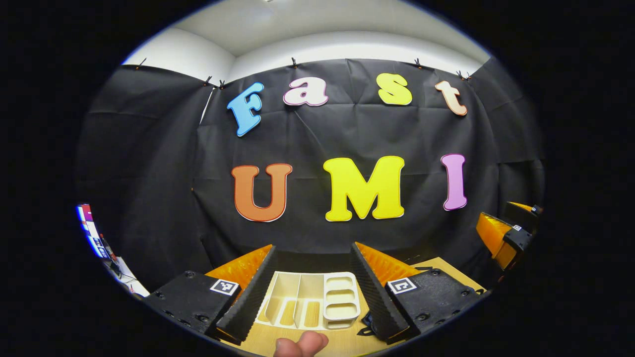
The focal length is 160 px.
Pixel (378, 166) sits 58.9 cm from the camera.
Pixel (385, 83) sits 56.1 cm from the camera.
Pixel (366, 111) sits 59.3 cm from the camera.
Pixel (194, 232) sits 59.1 cm from the camera.
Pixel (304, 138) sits 63.6 cm from the camera.
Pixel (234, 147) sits 67.0 cm from the camera.
